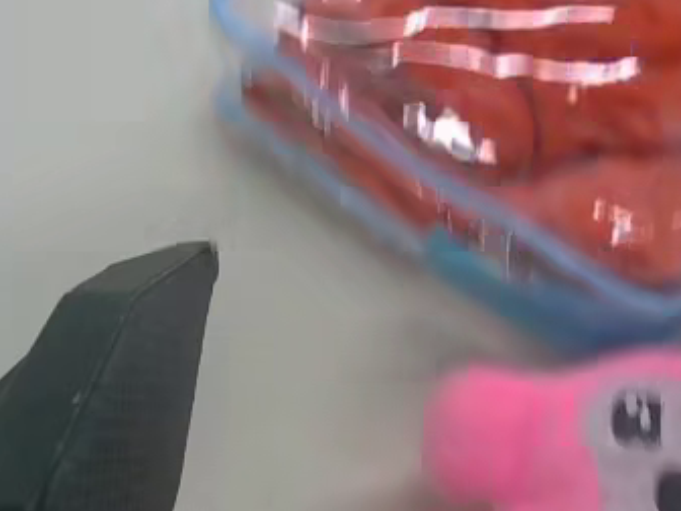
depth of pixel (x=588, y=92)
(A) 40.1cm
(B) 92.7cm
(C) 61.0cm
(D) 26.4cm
D
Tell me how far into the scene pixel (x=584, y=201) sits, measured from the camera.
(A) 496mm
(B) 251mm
B
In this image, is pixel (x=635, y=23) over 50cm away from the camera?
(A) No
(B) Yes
A
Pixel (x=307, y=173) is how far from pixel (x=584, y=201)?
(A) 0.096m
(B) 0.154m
A
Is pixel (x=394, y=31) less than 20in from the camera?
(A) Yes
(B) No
A
